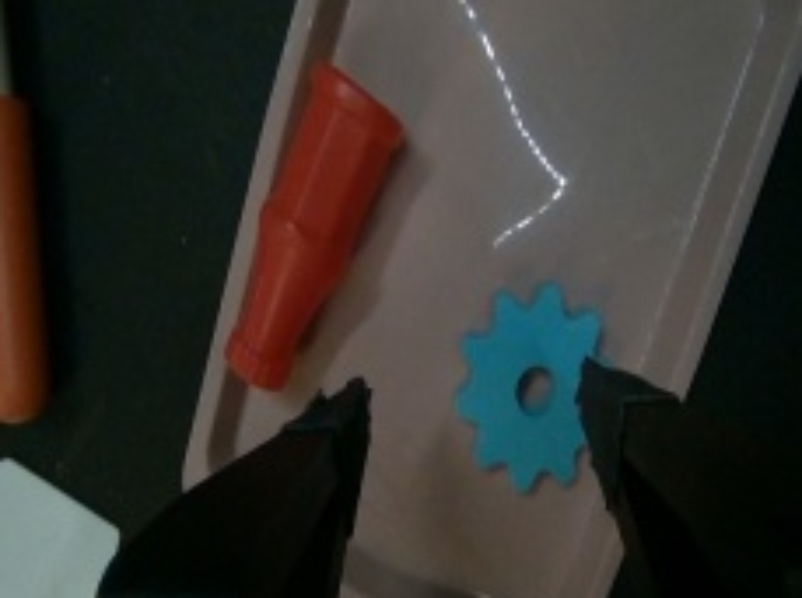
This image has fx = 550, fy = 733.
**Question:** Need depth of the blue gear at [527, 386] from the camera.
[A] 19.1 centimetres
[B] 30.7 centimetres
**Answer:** [A] 19.1 centimetres

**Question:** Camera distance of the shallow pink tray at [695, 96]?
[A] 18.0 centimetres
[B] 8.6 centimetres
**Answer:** [A] 18.0 centimetres

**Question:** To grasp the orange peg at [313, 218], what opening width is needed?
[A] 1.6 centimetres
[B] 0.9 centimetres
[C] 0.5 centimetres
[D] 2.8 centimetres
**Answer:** [D] 2.8 centimetres

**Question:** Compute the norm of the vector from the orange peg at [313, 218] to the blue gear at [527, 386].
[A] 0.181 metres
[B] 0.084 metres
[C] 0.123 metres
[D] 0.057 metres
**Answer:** [B] 0.084 metres

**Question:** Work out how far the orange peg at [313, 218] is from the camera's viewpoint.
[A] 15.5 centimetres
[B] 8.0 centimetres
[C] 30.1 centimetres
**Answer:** [A] 15.5 centimetres

